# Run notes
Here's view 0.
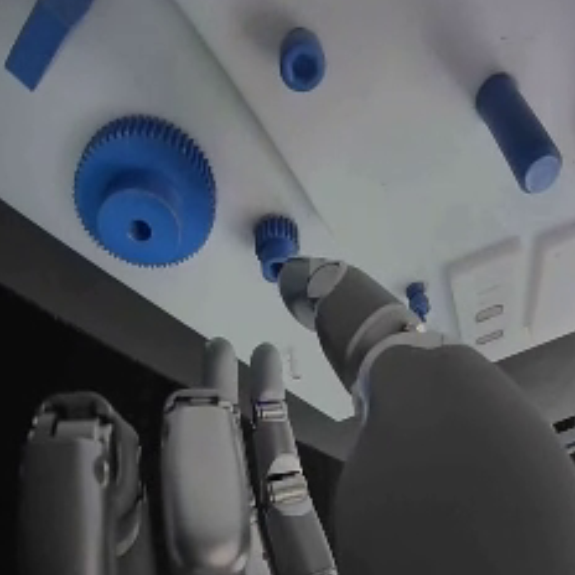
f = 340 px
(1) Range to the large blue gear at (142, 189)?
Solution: About 120 mm.
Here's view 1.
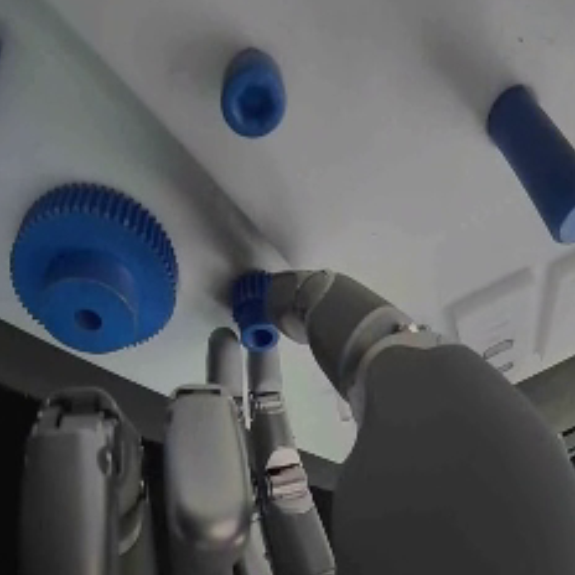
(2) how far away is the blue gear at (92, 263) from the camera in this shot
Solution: About 96 mm.
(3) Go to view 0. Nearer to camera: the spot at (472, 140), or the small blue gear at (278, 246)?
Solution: The spot at (472, 140).
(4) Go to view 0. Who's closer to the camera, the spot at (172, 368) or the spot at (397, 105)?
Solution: The spot at (397, 105).
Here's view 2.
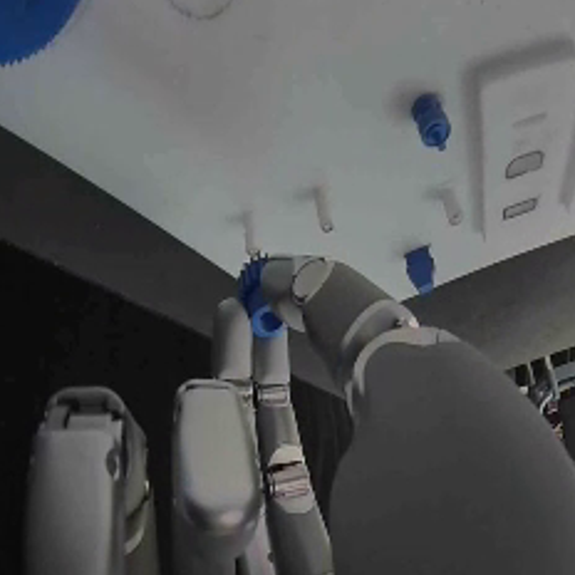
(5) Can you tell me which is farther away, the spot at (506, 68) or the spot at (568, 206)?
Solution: The spot at (568, 206).
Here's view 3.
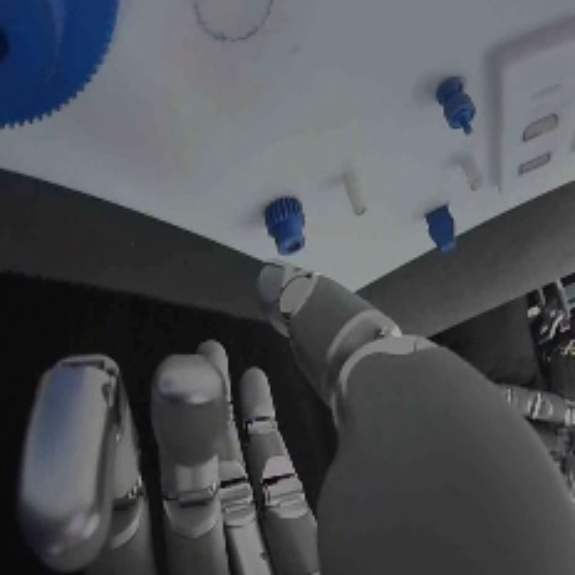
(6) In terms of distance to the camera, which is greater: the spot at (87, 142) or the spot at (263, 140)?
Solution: The spot at (263, 140).
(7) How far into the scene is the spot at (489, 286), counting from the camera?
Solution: About 460 mm.
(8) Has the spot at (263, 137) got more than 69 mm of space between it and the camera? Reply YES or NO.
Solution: YES.
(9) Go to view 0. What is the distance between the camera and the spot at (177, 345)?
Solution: About 235 mm.
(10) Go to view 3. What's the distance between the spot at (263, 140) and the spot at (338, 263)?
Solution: About 137 mm.
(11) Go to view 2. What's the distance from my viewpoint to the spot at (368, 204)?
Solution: About 184 mm.
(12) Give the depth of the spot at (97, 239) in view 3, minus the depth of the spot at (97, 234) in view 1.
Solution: 63 mm.
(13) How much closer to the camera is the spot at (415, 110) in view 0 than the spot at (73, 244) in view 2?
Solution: 56 mm.
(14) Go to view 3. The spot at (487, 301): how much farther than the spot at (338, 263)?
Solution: About 282 mm.
